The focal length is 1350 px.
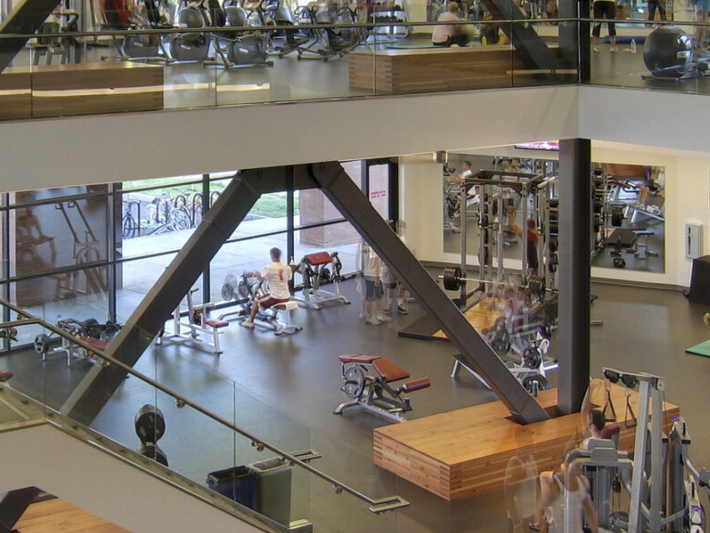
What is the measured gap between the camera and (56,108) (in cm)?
944

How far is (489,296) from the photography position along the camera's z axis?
17304 mm

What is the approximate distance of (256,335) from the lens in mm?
18233

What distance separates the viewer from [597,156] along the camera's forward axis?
20696 millimetres

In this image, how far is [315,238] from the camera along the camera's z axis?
2154cm

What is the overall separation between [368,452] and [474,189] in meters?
7.96

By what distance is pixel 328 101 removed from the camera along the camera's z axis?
36.7 ft

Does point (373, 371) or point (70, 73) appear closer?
point (70, 73)

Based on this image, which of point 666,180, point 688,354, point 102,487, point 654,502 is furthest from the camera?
point 666,180

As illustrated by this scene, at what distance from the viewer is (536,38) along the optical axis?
42.0ft

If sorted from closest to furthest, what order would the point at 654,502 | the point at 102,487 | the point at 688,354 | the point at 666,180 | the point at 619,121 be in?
the point at 102,487
the point at 654,502
the point at 619,121
the point at 688,354
the point at 666,180

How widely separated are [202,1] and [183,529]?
9.36 metres

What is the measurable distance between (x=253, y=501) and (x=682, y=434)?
347cm

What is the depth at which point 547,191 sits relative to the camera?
62.8 feet

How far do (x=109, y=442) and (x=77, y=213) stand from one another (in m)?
8.72

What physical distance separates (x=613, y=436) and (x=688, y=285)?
9.29m

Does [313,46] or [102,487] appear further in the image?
[313,46]

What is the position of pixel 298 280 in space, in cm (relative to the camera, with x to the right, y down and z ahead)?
(-87, 22, 2064)

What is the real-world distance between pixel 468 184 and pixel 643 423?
8.92 m

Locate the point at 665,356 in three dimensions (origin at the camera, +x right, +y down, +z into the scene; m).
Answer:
(3.80, 1.10, 17.35)

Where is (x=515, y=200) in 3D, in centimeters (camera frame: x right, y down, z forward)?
(231, -96, 2002)

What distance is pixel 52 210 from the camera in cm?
1735
